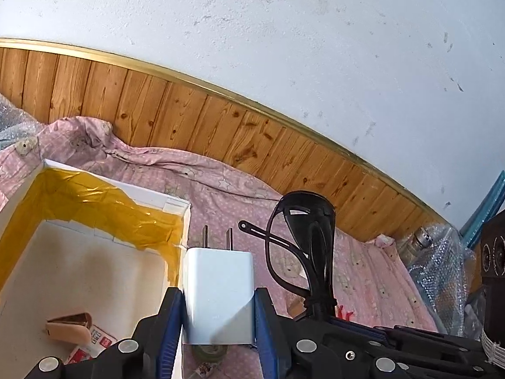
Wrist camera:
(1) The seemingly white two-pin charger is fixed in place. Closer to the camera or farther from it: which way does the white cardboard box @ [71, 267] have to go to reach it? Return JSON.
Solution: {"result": "closer"}
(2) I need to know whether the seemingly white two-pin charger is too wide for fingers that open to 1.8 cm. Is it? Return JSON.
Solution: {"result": true}
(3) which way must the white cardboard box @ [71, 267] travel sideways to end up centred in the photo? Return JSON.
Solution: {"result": "right"}
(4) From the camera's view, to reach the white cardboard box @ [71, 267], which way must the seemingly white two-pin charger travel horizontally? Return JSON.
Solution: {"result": "left"}
